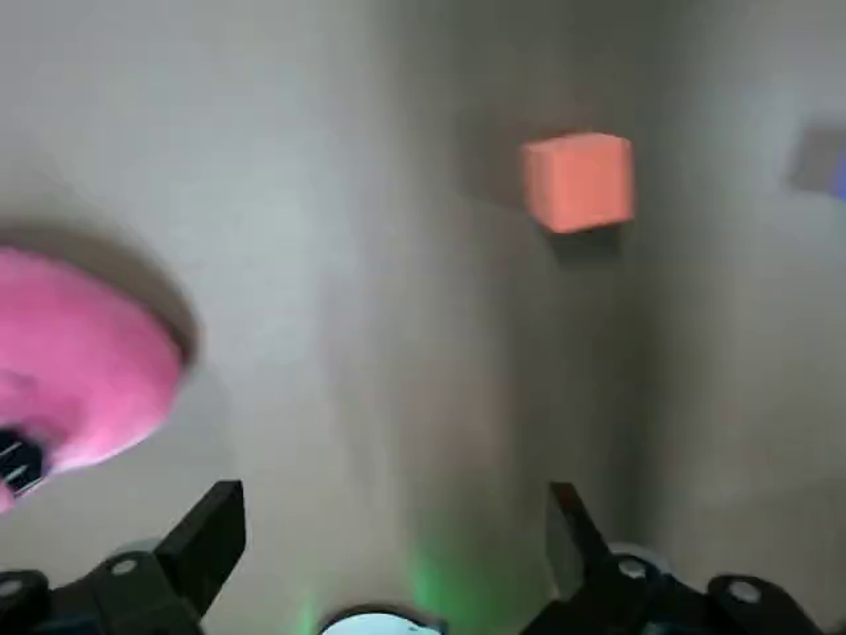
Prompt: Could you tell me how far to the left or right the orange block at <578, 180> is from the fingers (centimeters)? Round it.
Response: Right: 12 centimeters.

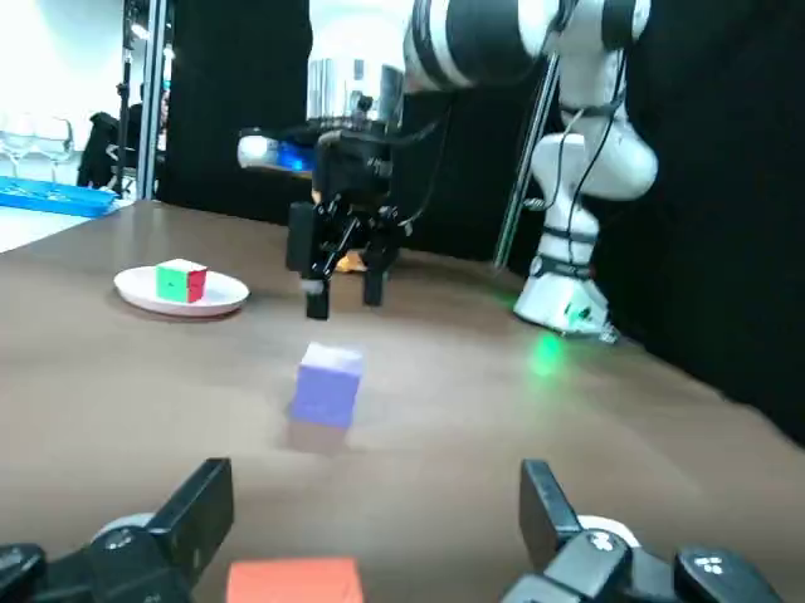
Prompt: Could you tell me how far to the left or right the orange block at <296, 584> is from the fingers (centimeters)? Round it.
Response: Left: 4 centimeters.

